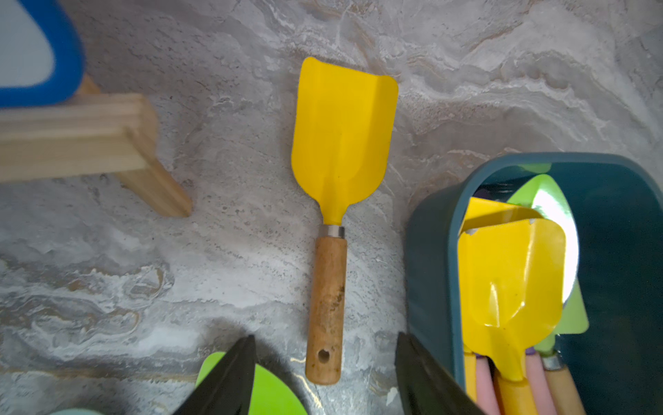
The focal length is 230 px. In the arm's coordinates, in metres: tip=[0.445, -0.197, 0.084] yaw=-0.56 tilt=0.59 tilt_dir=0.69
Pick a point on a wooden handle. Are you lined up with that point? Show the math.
Wooden handle: at (328, 296)
Spot straight below the gripper: (309, 308)
Error right in the image: about 0.010 m
Error up in the image: about 0.008 m
Image right, in the arm's axes = (cos(yaw), sin(yaw)) = (cos(-0.56), sin(-0.56)) = (0.847, -0.531)
Image up, in the arm's axes = (-sin(yaw), cos(yaw)) = (0.531, 0.847)
Move = error right * image right + error up * image up = 0.010 * (0.847, -0.531) + 0.008 * (0.531, 0.847) = (0.013, 0.001) m
New position = tip + move = (0.445, -0.197) + (0.013, 0.001) = (0.458, -0.196) m
Length of the move = sqrt(0.013^2 + 0.001^2) = 0.013 m
Lined up (within 0.02 m)? 0.013 < 0.02, so yes
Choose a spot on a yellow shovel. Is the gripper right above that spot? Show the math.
Yellow shovel: at (346, 100)
Spot straight below the gripper: (309, 308)
Error right in the image: about 0.026 m
Error up in the image: about 0.128 m
Image right, in the arm's axes = (cos(yaw), sin(yaw)) = (cos(-0.56), sin(-0.56)) = (0.847, -0.531)
Image up, in the arm's axes = (-sin(yaw), cos(yaw)) = (0.531, 0.847)
Move = error right * image right + error up * image up = 0.026 * (0.847, -0.531) + 0.128 * (0.531, 0.847) = (0.090, 0.095) m
New position = tip + move = (0.445, -0.197) + (0.090, 0.095) = (0.535, -0.102) m
Length of the move = sqrt(0.090^2 + 0.095^2) = 0.131 m
Lined up (within 0.02 m)? 0.131 >= 0.02, so no
